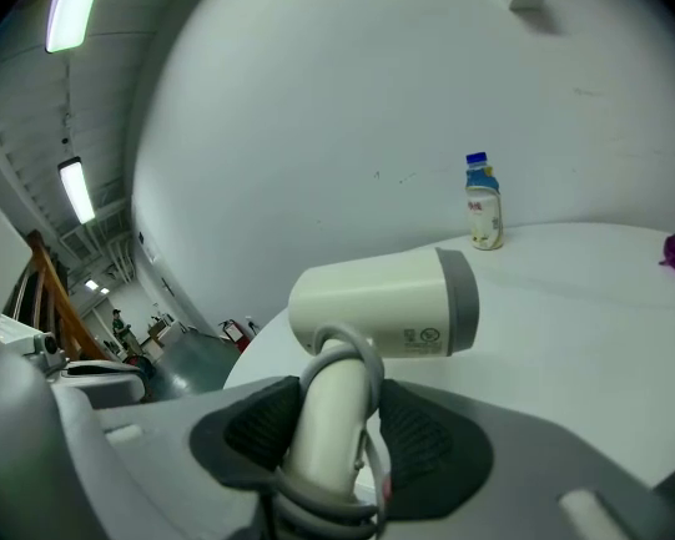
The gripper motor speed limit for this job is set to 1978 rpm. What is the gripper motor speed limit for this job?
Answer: The gripper motor speed limit is 1978 rpm.
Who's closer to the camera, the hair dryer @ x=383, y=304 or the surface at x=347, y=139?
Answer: The hair dryer @ x=383, y=304
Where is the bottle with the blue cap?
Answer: The bottle is on the white table, next to the wall.
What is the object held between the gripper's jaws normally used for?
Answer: Drying hair
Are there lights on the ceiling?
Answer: Yes, there are.
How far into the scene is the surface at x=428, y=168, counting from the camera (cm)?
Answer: 42.8 cm
